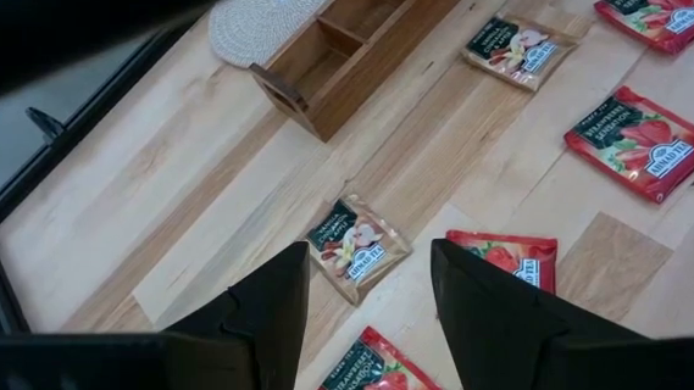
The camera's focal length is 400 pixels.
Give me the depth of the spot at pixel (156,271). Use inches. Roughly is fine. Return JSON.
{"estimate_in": 15}
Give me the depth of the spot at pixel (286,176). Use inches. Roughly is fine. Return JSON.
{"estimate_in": 14}
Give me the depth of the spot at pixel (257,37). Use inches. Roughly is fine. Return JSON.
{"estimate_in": 17}
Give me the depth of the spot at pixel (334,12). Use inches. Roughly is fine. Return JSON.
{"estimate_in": 15}
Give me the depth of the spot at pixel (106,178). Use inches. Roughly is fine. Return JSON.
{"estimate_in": 17}
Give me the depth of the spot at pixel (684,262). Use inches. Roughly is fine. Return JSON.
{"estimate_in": 10}
